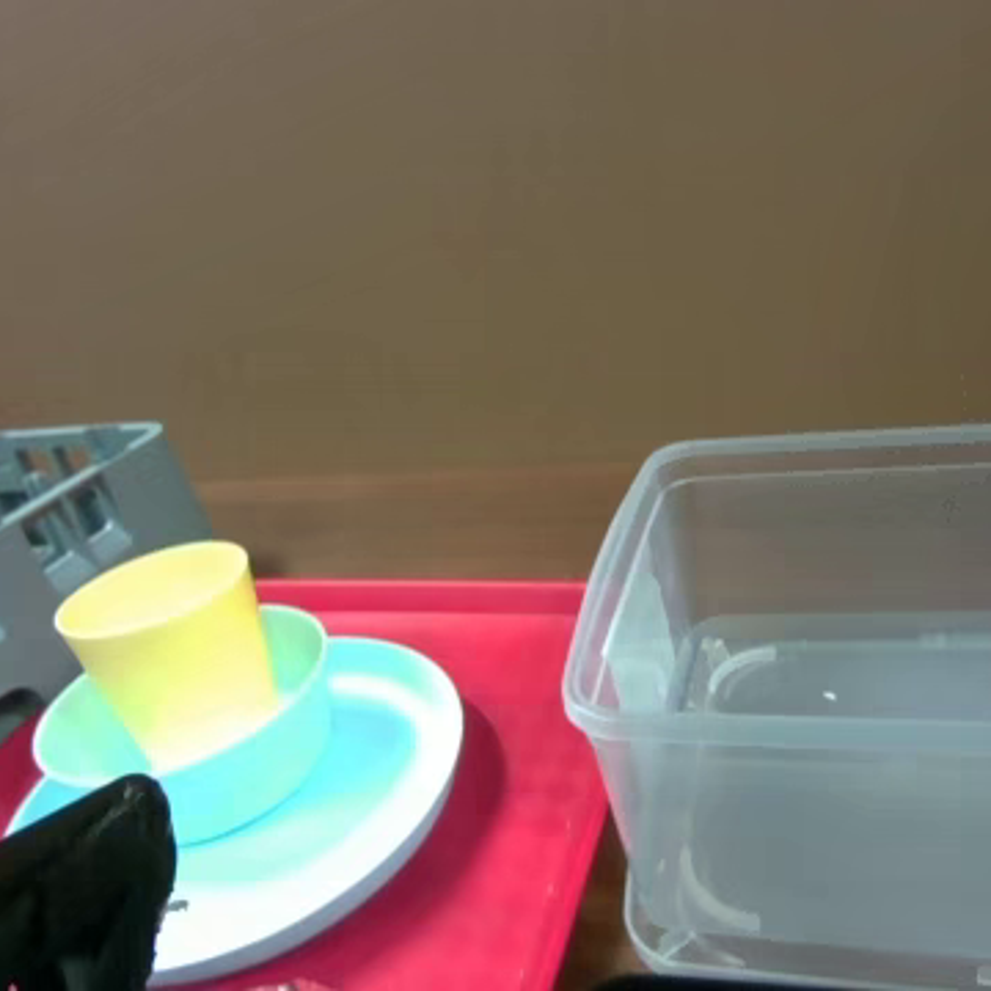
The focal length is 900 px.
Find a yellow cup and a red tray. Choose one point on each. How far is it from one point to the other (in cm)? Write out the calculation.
Yellow cup: at (158, 623), depth ~ 33.2 cm
Red tray: at (463, 923), depth ~ 30.1 cm
Difference across the image ~ 15.3 cm
Depth difference = 33.2 - 30.1 = 3.1 cm
Total distance = sqrt(difference across the image**2 + depth difference**2) = sqrt(15.3**2 + 3.1**2) = 15.6 cm
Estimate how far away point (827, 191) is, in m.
0.529
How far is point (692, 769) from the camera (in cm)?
24.5
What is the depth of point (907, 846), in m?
0.245
